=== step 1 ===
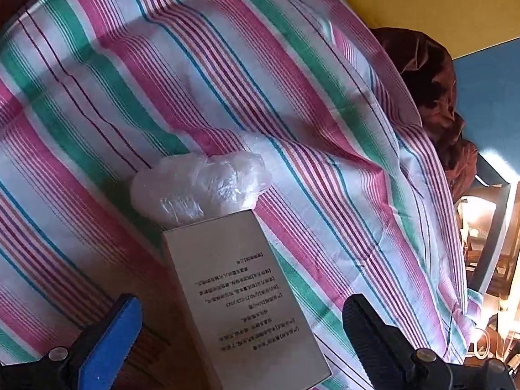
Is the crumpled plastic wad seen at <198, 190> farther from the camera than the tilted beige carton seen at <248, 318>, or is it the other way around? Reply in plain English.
Checking the crumpled plastic wad seen at <198, 190> against the tilted beige carton seen at <248, 318>, the farther from the camera turns out to be the crumpled plastic wad.
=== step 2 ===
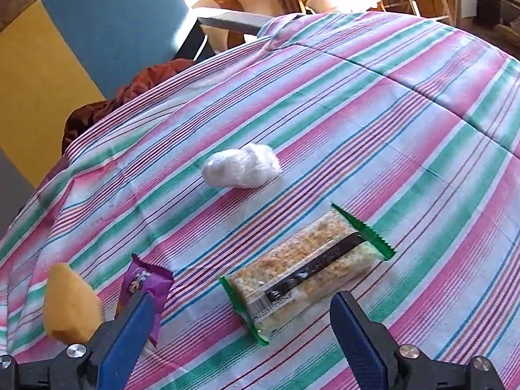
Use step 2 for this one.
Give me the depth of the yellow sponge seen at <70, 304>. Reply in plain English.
The estimated depth of the yellow sponge seen at <70, 304> from the camera is 18.3 centimeters.
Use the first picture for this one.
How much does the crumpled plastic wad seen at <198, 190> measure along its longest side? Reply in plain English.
The physical length of the crumpled plastic wad seen at <198, 190> comes to roughly 7.7 centimeters.
